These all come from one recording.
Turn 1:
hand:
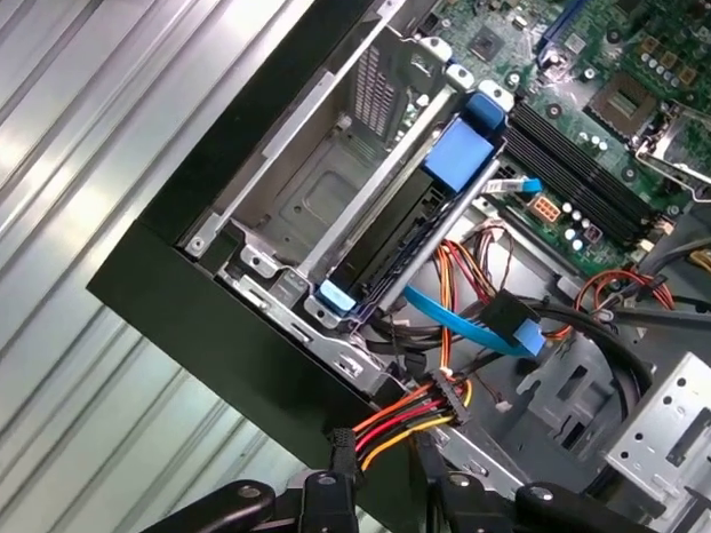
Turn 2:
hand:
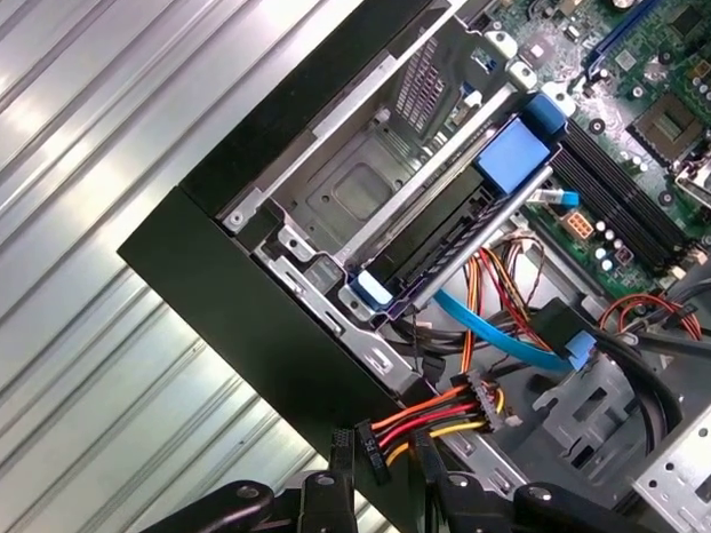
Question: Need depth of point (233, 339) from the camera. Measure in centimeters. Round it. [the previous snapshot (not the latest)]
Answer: about 18 centimeters

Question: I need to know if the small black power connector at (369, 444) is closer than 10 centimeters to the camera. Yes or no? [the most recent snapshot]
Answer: no

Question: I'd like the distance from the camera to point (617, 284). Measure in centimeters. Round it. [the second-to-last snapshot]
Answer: about 34 centimeters

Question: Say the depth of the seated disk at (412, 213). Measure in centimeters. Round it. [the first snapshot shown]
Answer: about 20 centimeters

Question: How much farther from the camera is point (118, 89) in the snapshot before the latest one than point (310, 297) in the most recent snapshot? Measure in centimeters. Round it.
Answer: 18 centimeters

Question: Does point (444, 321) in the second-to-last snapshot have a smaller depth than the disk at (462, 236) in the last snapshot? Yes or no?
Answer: no

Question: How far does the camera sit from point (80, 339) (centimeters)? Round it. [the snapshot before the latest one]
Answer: about 35 centimeters

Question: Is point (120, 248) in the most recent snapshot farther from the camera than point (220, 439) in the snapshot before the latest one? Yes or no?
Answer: no

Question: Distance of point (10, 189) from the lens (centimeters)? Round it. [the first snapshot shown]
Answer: about 35 centimeters

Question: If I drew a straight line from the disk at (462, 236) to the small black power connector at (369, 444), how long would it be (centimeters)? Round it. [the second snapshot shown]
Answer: about 10 centimeters

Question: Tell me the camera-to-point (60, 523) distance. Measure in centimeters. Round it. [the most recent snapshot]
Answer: about 34 centimeters

